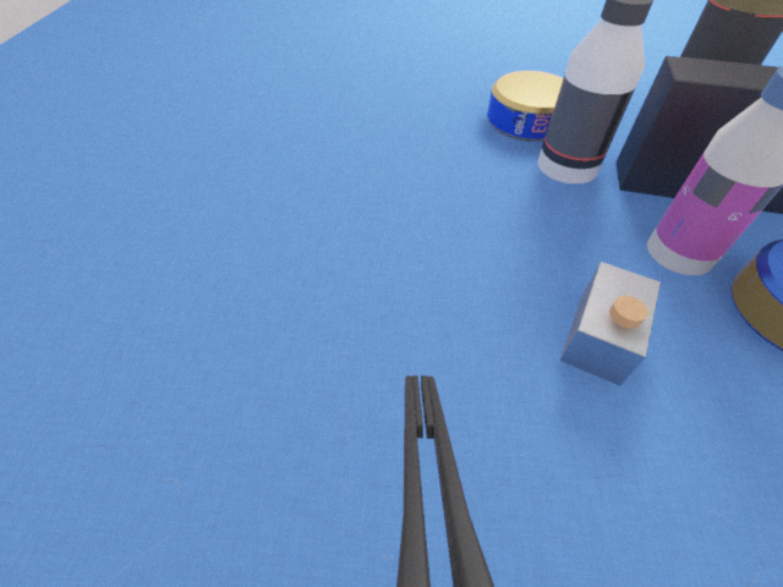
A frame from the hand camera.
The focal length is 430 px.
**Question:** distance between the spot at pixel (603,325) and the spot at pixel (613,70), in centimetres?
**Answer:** 19.5

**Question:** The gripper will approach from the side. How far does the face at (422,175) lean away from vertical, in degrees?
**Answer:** 90

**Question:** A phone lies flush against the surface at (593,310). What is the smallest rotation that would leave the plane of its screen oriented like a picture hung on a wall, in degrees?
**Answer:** 89

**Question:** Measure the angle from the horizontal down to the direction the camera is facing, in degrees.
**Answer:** 51

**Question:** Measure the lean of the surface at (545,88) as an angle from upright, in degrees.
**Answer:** 90

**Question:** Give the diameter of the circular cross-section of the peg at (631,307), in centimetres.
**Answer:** 1.8

